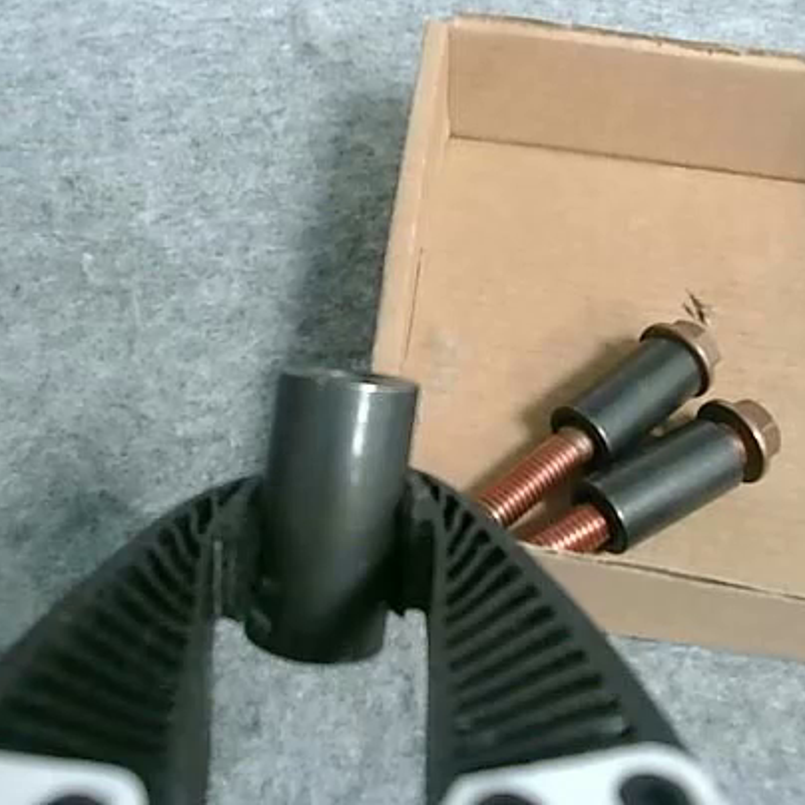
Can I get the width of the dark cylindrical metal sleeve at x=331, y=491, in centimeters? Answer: About 1.7 cm
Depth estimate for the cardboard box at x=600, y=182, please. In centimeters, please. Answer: About 26.1 cm
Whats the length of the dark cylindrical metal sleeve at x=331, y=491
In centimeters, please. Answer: About 3.6 cm
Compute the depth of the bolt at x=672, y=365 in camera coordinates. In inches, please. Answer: About 8.0 in
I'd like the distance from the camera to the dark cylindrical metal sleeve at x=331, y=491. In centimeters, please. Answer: About 10.8 cm
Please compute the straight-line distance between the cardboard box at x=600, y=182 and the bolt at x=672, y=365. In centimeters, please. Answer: About 7.7 cm
